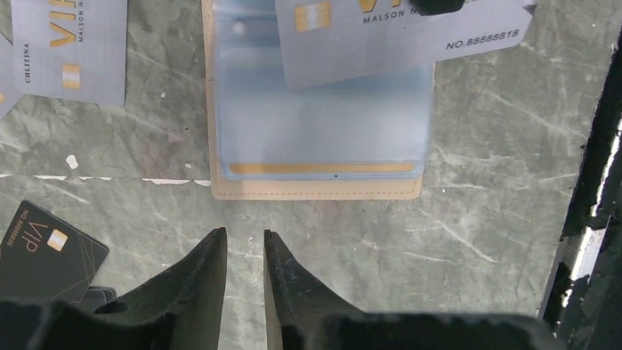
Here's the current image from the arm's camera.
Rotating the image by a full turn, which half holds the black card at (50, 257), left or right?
Left
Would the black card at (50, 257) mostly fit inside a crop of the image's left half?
Yes
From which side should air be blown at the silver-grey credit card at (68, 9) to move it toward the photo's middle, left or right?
Left
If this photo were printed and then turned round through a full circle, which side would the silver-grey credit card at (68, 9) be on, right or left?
Left
